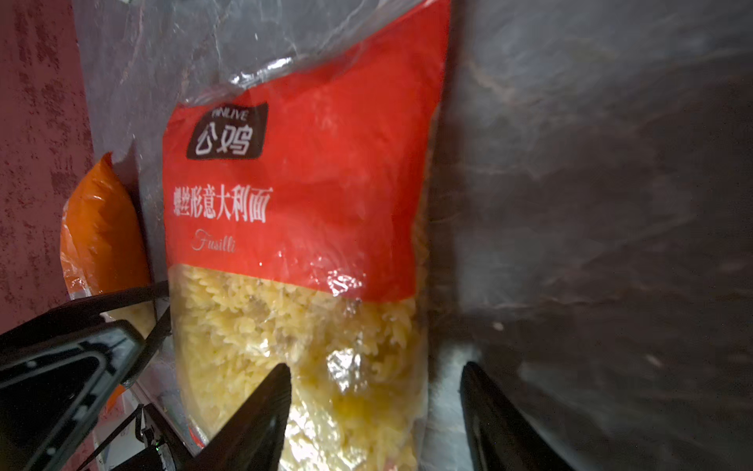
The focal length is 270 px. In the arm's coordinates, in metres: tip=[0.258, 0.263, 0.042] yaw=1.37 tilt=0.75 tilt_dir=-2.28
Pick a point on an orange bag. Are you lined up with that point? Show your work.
Orange bag: pixel (103, 256)
Spot straight below the gripper: (369, 380)
Gap right in the image ≈ -0.356 m
Gap up in the image ≈ -0.002 m
Image right, in the arm's axes = (cos(yaw), sin(yaw)) = (cos(1.37), sin(1.37)) = (0.199, 0.980)
Image up, in the arm's axes = (-sin(yaw), cos(yaw)) = (-0.980, 0.199)
Move = gap right × image right + gap up × image up = -0.356 × (0.199, 0.980) + (-0.002) × (-0.980, 0.199) = (-0.069, -0.349) m
New position = tip + move = (0.258, 0.263) + (-0.069, -0.349) = (0.189, -0.086) m
Length of the move = √((-0.069)² + (-0.349)²) = 0.356 m
Lined up (within 0.02 m)? 0.356 ≥ 0.02, so no
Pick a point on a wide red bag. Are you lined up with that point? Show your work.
Wide red bag: pixel (294, 182)
Spot straight below the gripper: (369, 380)
Gap right in the image ≈ -0.029 m
Gap up in the image ≈ 0.066 m
Image right, in the arm's axes = (cos(yaw), sin(yaw)) = (cos(1.37), sin(1.37)) = (0.199, 0.980)
Image up, in the arm's axes = (-sin(yaw), cos(yaw)) = (-0.980, 0.199)
Move = gap right × image right + gap up × image up = -0.029 × (0.199, 0.980) + 0.066 × (-0.980, 0.199) = (-0.070, -0.015) m
New position = tip + move = (0.258, 0.263) + (-0.070, -0.015) = (0.188, 0.248) m
Length of the move = √((-0.070)² + (-0.015)²) = 0.072 m
Lined up (within 0.02 m)? 0.072 ≥ 0.02, so no
